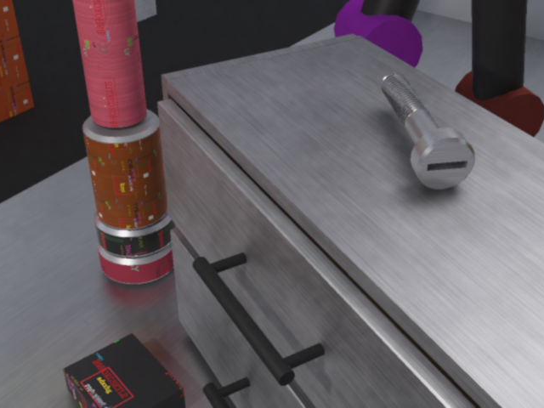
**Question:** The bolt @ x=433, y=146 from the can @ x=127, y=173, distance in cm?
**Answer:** 36.4

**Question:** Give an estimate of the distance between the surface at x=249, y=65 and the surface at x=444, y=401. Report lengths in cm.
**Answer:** 36.2

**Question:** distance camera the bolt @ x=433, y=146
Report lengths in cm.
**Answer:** 43.8

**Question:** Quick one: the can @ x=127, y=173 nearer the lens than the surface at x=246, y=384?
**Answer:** nope

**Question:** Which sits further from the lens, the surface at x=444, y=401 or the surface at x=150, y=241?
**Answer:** surface at x=150, y=241

